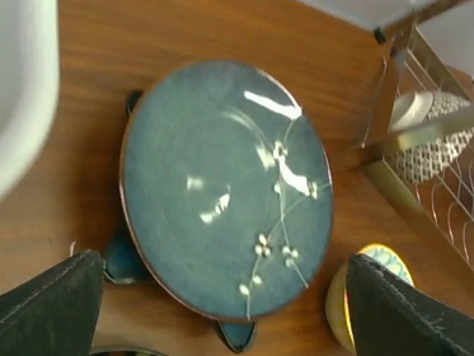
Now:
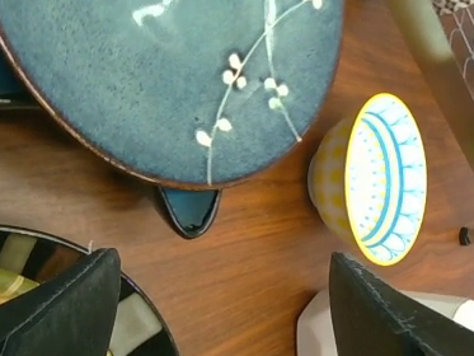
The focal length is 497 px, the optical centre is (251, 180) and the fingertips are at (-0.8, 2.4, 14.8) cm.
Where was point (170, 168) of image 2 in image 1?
[224, 310]
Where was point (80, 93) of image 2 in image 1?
[174, 271]
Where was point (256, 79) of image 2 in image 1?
[276, 248]
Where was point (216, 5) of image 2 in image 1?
[249, 207]
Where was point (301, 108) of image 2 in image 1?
[307, 264]
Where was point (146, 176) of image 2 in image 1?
[211, 315]
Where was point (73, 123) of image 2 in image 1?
[171, 289]
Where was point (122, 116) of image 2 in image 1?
[197, 281]
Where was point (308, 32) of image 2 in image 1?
[310, 214]
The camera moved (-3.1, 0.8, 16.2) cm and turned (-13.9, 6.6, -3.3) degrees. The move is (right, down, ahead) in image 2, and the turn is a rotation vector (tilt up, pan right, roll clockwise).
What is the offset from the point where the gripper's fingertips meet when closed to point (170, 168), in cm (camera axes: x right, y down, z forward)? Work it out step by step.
Same point in image 1: (224, 310)
Lens distortion: small
Corrected for the turn = (224, 310) rotated by (13.9, -6.6, 3.3) degrees = (164, 184)
Shift in y = 184 - 168 = 16 px
Pixels from centre = 184 - 180 = 4 px
Depth = (focal length × move down - pixels from centre × move ahead) / shift = (497 × 0.8 - 4 × 16.2) / 16 = (397.6 - 64.8) / 16 = 332.8 / 16 = 20.8 cm
Right of the camera = (x - centre x) × depth / focal length = (170 - 251) × 20.8 / 497 = -3.4 cm
Down from the camera = (y - centre y) × depth / focal length = (168 - 180) × 20.8 / 497 = -0.5 cm
From the fingertips = (right, down, depth) - fingertips = (-3.4, -0.5, 20.8) - (-0.8, 2.4, 14.8) = (-2.6, -2.9, 6.0) cm
Between the fingers? no
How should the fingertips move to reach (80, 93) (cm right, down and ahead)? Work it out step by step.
Same point in image 1: (174, 271)
Lens distortion: small
Corrected for the turn = (174, 271) rotated by (13.9, -6.6, 3.3) degrees = (114, 144)
Shift in y = 144 - 93 = 51 px
Pixels from centre = 144 - 180 = -36 px
Depth = (focal length × move down - pixels from centre × move ahead) / shift = (497 × 0.8 - (-36) × 16.2) / 51 = (397.6 - (-583.2)) / 51 = 980.8 / 51 = 19.2 cm
Right of the camera = (x - centre x) × depth / focal length = (80 - 251) × 19.2 / 497 = -6.6 cm
Down from the camera = (y - centre y) × depth / focal length = (93 - 180) × 19.2 / 497 = -3.4 cm
From the fingertips = (right, down, depth) - fingertips = (-6.6, -3.4, 19.2) - (-0.8, 2.4, 14.8) = (-5.8, -5.8, 4.4) cm
Between the fingers? no
